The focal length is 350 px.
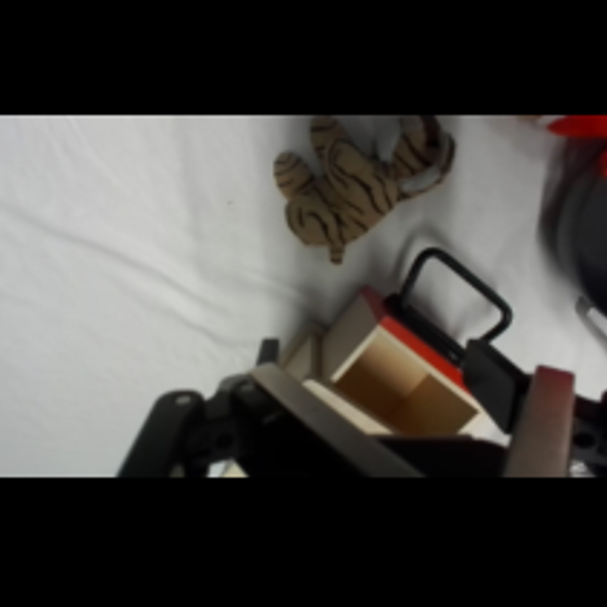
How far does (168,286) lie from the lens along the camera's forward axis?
0.35 meters

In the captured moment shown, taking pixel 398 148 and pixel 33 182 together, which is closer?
pixel 398 148

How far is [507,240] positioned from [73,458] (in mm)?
544

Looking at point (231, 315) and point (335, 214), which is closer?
point (335, 214)

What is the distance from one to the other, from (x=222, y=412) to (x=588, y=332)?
384 millimetres

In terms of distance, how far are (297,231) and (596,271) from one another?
27.7 centimetres

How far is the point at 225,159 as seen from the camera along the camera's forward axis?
1.002 feet

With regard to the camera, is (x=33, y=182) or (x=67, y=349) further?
(x=67, y=349)

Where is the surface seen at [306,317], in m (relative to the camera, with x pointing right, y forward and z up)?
(0.003, 0.352, -0.014)

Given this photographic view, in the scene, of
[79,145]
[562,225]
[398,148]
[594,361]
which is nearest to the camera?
[398,148]

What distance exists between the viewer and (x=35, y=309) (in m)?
0.36

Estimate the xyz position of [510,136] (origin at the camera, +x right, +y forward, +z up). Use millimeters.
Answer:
(171, 287, 139)

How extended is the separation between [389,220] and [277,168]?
0.360 feet

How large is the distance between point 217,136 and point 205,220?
0.07m

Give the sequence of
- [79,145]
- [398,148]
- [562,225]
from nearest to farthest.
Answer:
[398,148]
[562,225]
[79,145]

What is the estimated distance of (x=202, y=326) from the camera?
36.1 centimetres

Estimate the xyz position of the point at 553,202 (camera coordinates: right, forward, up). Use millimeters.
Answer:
(218, 303, 88)

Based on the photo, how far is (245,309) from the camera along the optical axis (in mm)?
352

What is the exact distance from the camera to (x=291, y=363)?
34.4 cm

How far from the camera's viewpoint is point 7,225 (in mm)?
335

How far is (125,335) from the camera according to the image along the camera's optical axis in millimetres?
369

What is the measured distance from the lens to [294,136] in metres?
0.30

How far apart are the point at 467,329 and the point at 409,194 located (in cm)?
15.7
